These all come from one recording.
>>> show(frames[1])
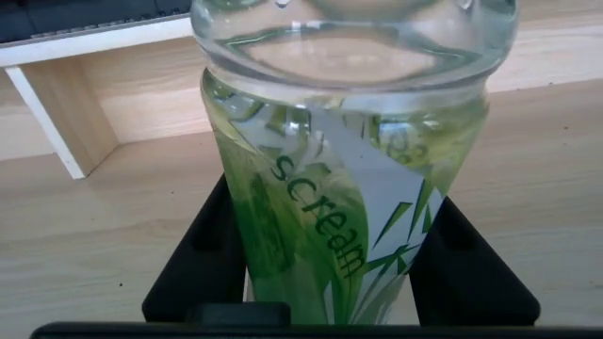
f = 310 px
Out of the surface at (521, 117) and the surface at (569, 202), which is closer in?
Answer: The surface at (569, 202) is nearer the lens.
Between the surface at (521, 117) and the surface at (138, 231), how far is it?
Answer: It's about 18.9 in.
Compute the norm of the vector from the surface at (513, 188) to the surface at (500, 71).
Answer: Approximately 9.3 in.
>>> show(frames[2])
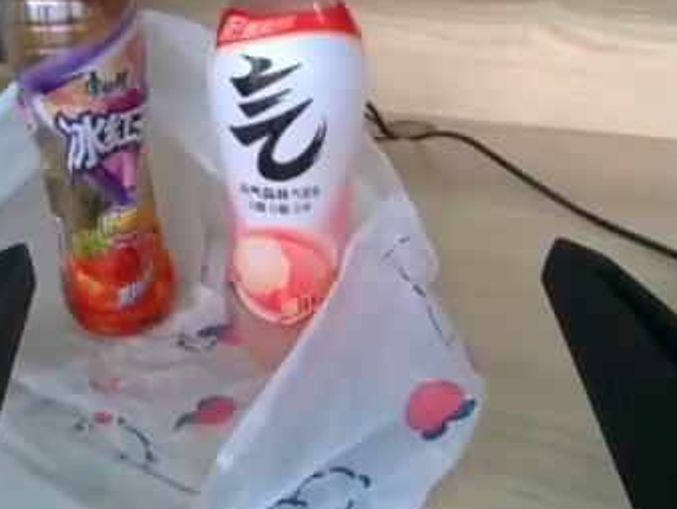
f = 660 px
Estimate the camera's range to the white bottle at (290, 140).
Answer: Close to 10.2 in.
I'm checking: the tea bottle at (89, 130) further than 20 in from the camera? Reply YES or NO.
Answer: NO
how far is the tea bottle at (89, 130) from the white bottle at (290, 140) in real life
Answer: Somewhere around 3.8 in.
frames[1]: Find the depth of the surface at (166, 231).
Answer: Its depth is about 12.1 in.
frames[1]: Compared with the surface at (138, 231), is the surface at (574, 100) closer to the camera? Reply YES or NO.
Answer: NO
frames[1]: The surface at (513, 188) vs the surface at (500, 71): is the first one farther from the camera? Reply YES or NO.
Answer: NO
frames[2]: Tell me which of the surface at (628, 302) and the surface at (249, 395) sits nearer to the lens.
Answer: That's the surface at (628, 302).
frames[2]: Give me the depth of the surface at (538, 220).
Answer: Its depth is about 18.7 in.
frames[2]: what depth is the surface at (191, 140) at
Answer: 14.1 in, roughly.
